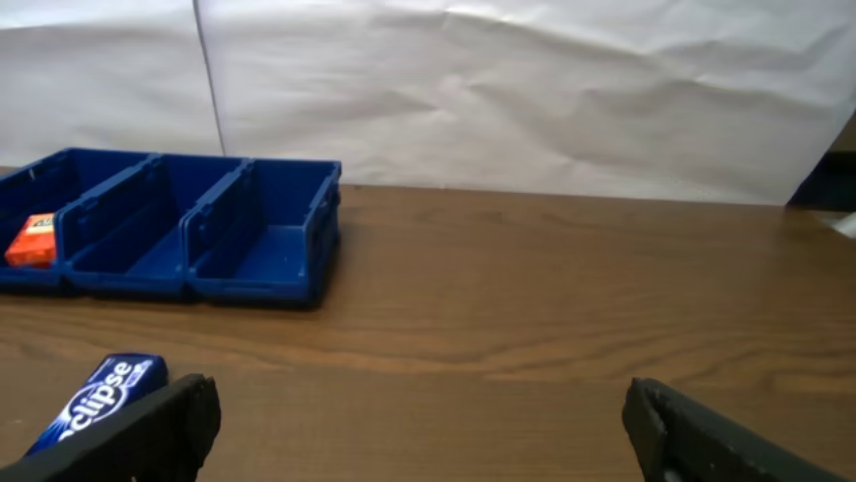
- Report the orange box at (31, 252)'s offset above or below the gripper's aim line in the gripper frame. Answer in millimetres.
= down: 104
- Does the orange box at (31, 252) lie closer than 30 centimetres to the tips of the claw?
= no
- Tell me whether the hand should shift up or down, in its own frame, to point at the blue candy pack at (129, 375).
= down
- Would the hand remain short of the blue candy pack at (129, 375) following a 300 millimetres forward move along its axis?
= no
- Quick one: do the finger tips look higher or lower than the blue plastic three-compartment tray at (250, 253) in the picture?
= lower
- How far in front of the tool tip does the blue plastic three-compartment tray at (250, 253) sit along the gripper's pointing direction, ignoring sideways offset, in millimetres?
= 315
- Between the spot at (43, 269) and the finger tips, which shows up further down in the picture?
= the finger tips
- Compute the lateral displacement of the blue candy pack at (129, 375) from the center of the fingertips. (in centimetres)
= left: 19.3
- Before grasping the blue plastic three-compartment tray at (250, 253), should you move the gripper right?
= no
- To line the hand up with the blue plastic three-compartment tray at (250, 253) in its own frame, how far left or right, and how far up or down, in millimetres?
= left: 186 / down: 147
